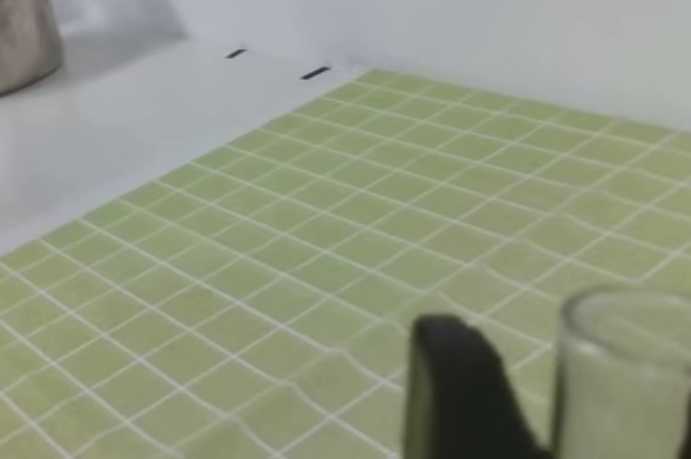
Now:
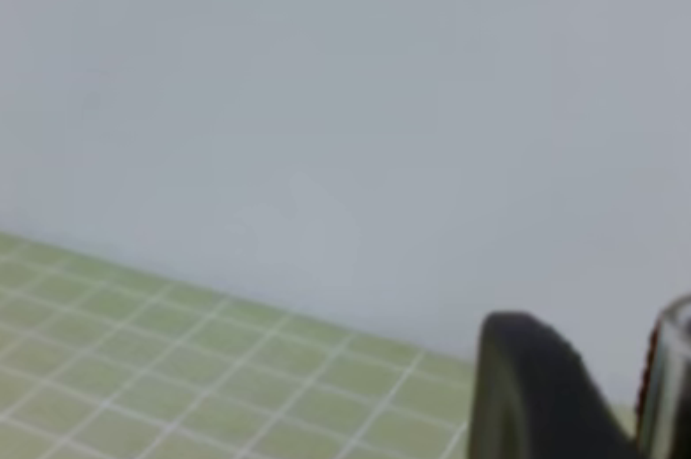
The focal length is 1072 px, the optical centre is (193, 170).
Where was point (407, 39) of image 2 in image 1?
out of view
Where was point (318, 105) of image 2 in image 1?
out of view
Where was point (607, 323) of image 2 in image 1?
out of view
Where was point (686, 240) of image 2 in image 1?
out of view
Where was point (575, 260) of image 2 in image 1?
out of view
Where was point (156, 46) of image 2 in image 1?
out of view
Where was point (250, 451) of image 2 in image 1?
out of view
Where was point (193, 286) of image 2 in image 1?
out of view
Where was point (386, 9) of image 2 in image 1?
out of view
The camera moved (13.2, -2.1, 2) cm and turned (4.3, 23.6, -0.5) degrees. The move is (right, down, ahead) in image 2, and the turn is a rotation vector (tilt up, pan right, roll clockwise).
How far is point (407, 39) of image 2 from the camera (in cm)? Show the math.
Match in image 1: out of view, so can't triangulate
Estimated depth: about 59.3 cm
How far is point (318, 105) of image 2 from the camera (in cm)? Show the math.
Match in image 1: out of view, so can't triangulate
Estimated depth: about 63.9 cm
